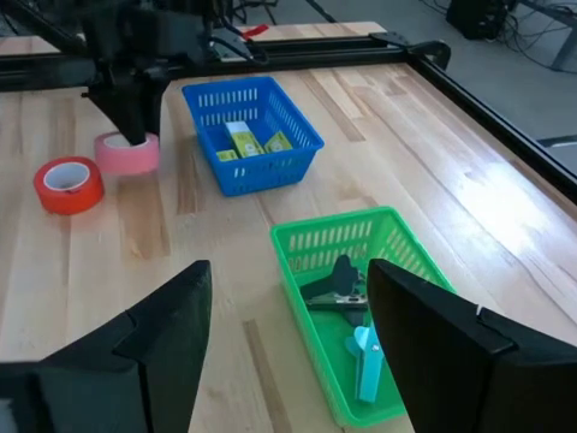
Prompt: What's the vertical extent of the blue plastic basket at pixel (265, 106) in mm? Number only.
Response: 53

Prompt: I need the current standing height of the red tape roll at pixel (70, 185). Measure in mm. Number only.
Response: 25

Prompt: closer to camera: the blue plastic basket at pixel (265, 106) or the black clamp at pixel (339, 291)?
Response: black clamp

